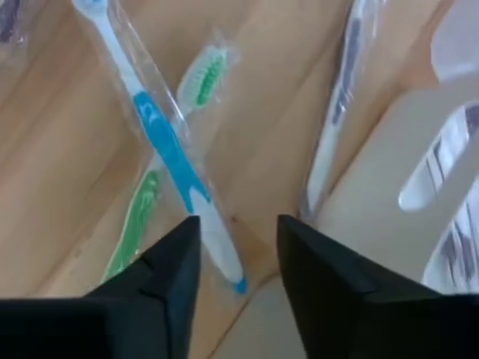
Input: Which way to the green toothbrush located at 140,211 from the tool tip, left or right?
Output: Left
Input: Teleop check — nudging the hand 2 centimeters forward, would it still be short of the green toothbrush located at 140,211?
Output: Yes
